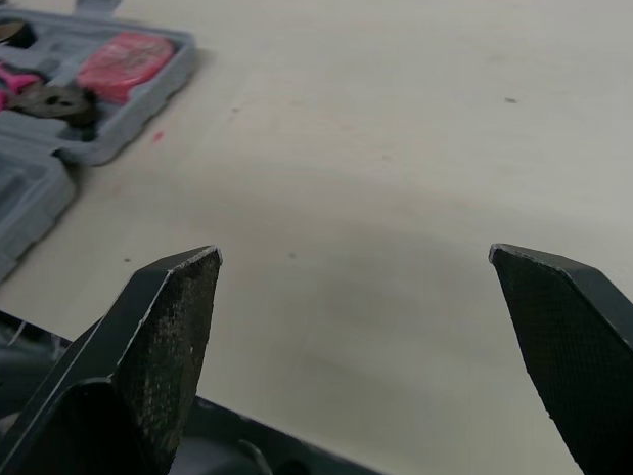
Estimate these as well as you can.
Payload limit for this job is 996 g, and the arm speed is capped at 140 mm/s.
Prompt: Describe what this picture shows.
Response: Two dark gripper fingers are open above a pale, lightly marked tabletop, with an open grey case of tools at the upper left.

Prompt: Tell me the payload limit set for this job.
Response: 996 g

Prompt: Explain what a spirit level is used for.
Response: A spirit level is used to check whether a surface is perfectly horizontal or vertical.

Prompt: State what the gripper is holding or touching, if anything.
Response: The gripper is not holding anything; its fingers are open and empty.

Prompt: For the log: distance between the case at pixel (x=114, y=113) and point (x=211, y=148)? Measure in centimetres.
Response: Around 8.0 centimetres

